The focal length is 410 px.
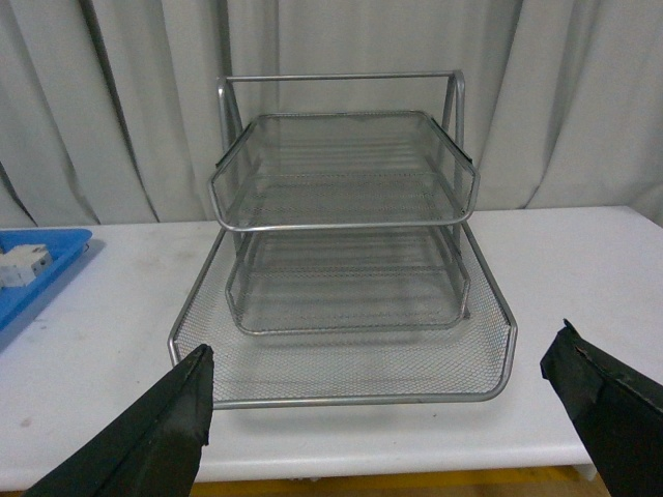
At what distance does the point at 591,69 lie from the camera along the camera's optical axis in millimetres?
606

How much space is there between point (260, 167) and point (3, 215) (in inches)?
20.54

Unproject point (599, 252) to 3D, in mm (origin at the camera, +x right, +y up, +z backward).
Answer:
(419, 2, -641)

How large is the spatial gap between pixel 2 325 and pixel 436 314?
552mm

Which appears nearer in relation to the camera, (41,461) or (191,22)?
(41,461)

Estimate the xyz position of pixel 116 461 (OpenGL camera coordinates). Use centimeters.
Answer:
(-3.4, -3.3, -6.4)

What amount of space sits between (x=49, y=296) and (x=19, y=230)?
0.648 feet

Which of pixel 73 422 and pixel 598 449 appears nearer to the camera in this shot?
pixel 598 449

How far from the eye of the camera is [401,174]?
70.8 cm

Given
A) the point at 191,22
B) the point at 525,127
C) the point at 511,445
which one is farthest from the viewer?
the point at 525,127

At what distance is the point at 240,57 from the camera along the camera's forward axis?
59.6 centimetres

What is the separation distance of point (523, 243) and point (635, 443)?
647 millimetres

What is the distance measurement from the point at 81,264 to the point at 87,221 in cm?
14.6

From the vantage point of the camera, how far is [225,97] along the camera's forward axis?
53.2 centimetres

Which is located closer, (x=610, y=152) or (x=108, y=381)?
(x=108, y=381)

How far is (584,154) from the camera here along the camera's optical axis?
27.21 inches

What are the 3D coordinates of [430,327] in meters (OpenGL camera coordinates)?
(0.104, -0.079, -0.437)

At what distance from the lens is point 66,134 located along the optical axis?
649mm

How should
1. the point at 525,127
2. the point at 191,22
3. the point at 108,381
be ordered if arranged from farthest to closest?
the point at 525,127 → the point at 191,22 → the point at 108,381

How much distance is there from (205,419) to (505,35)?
26.76 inches

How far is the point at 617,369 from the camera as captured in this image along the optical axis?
0.266ft

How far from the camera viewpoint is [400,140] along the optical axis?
67.9 centimetres

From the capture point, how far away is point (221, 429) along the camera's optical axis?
0.390 m
